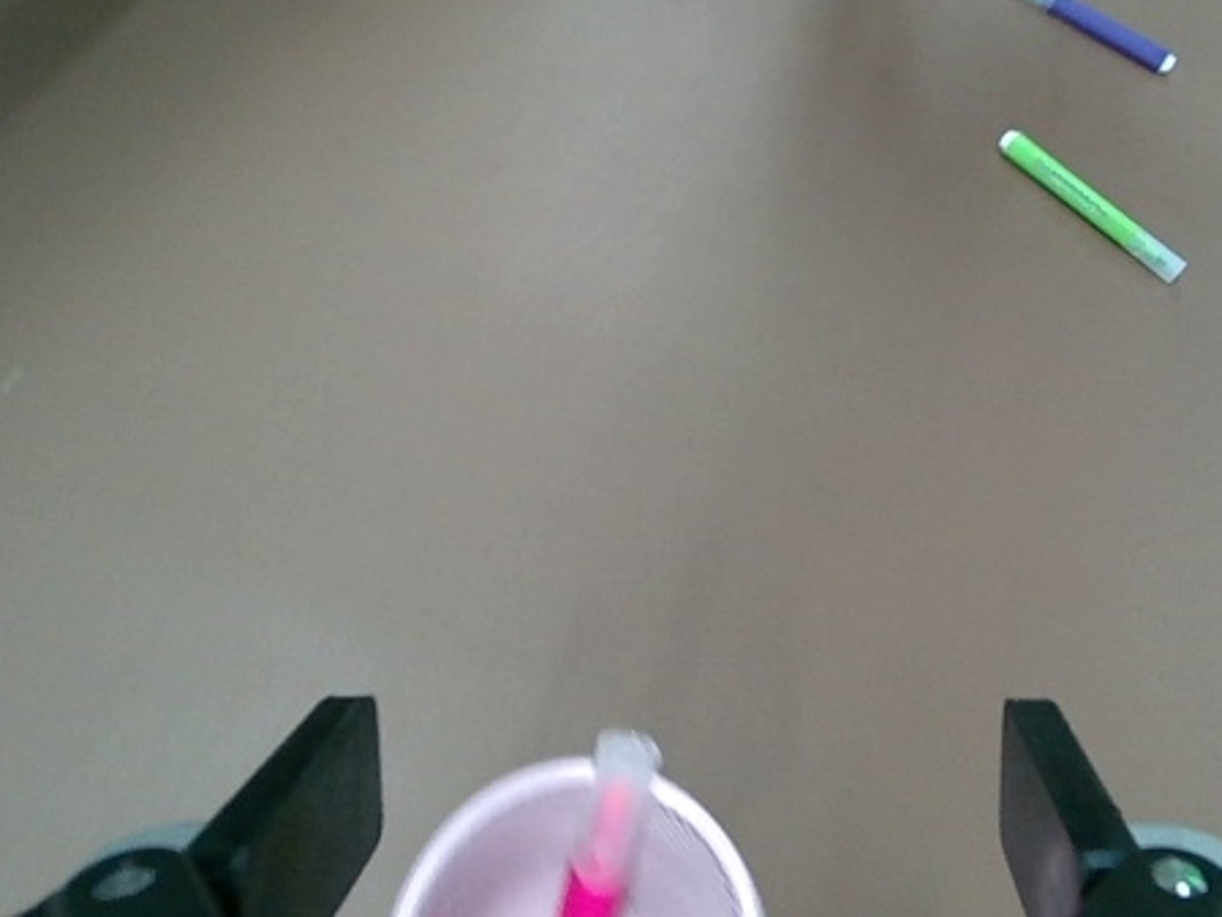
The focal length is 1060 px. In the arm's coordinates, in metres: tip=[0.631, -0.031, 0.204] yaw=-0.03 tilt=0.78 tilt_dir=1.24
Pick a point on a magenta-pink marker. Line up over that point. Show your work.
Magenta-pink marker: pixel (600, 874)
Going straight down, the gripper lands at: (576, 878)
Error right in the picture ≈ 0.005 m
Error up in the picture ≈ 0.001 m
Picture right, in the arm's axes = (cos(yaw), sin(yaw)) = (cos(-0.03), sin(-0.03)) = (1.000, -0.030)
Picture up, in the arm's axes = (-sin(yaw), cos(yaw)) = (0.030, 1.000)
Move = error right * picture right + error up * picture up = 0.005 * (1.000, -0.030) + 0.001 * (0.030, 1.000) = (0.005, 0.001) m
New position = tip + move = (0.631, -0.031) + (0.005, 0.001) = (0.636, -0.030) m
Length of the move = sqrt(0.005^2 + 0.001^2) = 0.005 m
Lined up before the move (within 0.02 m)? 0.005 < 0.02, so yes
